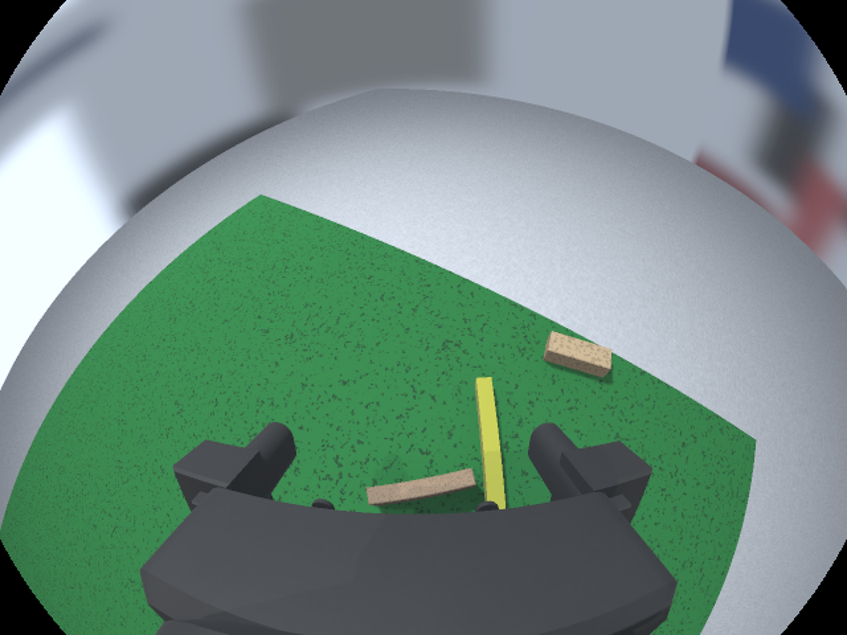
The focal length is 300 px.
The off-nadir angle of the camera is 38°.
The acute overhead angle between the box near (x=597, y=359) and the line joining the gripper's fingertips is 24°.
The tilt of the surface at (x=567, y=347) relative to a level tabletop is 1°.
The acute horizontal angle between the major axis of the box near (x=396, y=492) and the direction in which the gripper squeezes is 11°.
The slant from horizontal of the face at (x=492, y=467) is 1°.
